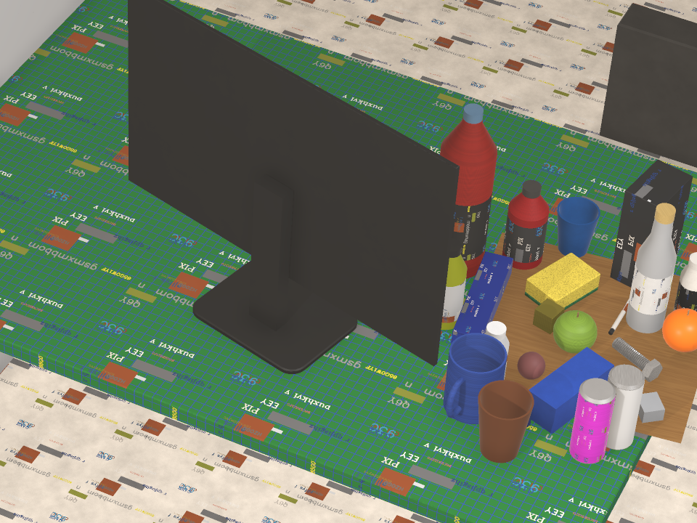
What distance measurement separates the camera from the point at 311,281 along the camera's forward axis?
3.679 meters

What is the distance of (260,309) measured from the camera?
3.756 metres

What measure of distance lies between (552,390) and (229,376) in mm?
490

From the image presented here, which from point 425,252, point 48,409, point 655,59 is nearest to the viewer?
point 425,252

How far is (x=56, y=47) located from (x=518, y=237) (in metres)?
0.941

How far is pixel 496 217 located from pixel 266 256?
0.495 metres

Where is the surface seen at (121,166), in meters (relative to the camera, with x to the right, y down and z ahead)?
(-0.376, -0.157, 4.044)

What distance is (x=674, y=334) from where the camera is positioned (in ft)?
12.312

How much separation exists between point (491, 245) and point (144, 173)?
57.7 cm

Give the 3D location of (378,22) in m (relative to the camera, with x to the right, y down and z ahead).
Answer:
(0.068, -0.535, 5.467)

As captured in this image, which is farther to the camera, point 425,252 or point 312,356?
point 312,356

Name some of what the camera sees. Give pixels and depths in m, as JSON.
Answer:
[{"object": "box", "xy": [483, 295], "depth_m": 3.811}, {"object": "block", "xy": [565, 388], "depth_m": 3.640}]

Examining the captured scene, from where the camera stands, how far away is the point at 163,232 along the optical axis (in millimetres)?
3929

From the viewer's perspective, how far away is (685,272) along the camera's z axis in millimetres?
3790

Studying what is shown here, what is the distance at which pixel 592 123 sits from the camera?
5242mm

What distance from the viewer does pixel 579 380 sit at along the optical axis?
3.655m

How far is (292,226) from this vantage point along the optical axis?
3.641 m

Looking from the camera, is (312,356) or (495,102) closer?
(312,356)
